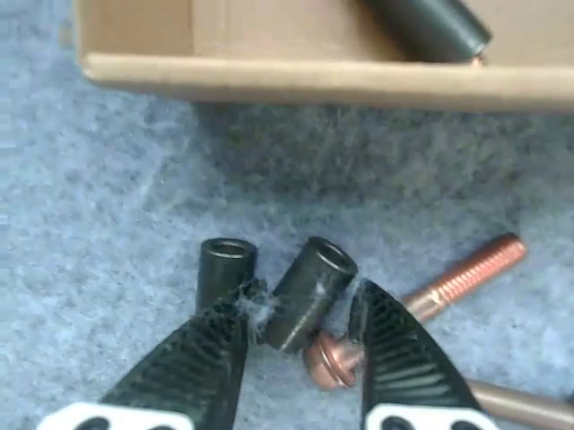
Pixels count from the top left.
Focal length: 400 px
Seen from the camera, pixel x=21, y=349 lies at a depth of 0.162 meters.
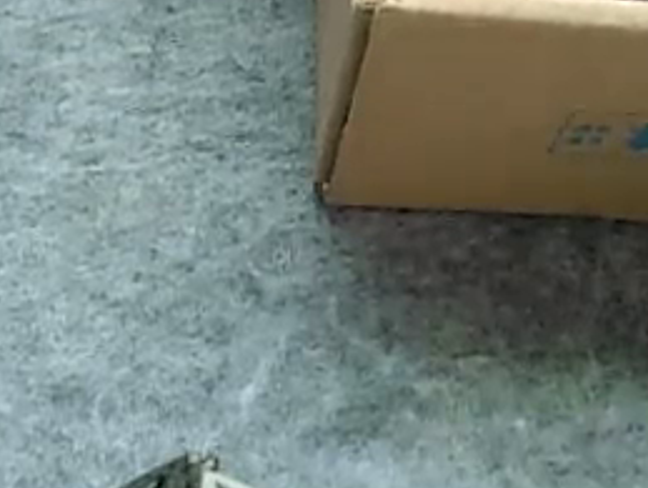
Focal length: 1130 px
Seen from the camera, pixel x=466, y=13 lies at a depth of 0.150 meters.
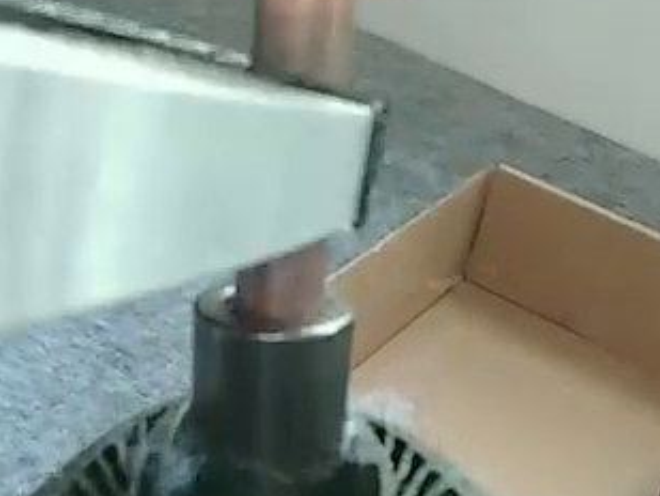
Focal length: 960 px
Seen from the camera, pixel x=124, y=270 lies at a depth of 0.078 meters.
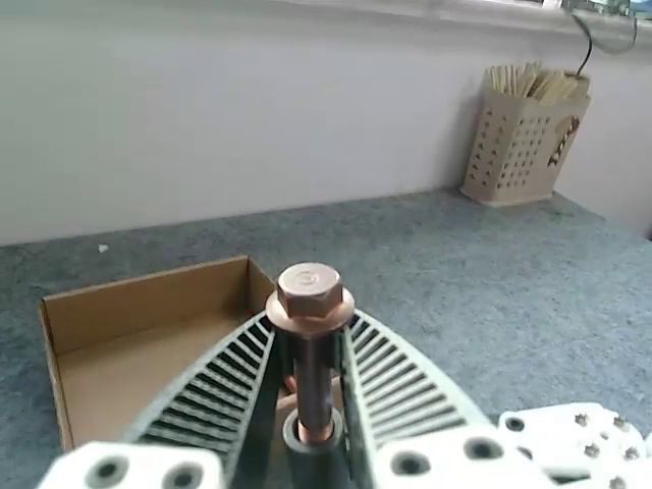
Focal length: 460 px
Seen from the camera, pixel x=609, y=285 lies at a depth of 0.513 meters.
